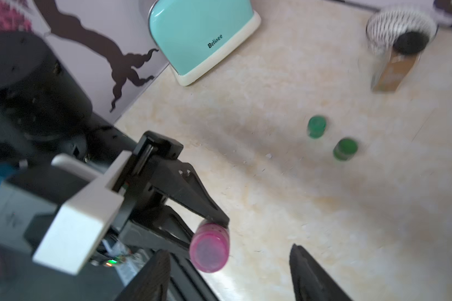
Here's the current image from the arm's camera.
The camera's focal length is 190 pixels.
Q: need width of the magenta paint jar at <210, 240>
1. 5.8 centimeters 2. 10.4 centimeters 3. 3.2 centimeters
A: 3
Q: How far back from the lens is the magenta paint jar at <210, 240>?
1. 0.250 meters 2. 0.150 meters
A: 2
